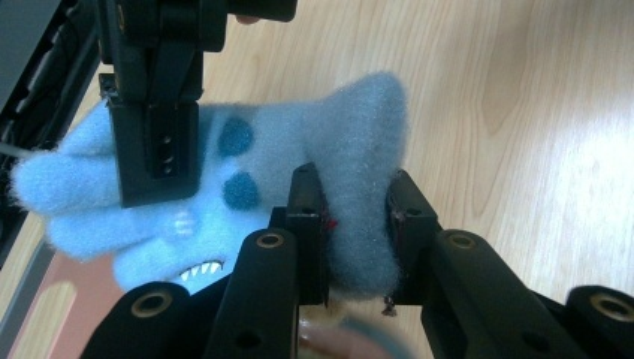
From the toy at (359, 112) to the surface at (582, 216) it is 7.2 inches.
From the surface at (574, 145) to the surface at (540, 150) it is 0.7 inches.
From the surface at (272, 129) to the surface at (492, 30) it is 8.8 inches.
From the surface at (389, 136) to the surface at (346, 29) it is 9.5 inches.
The surface at (540, 150) is at a depth of 8.3 inches.
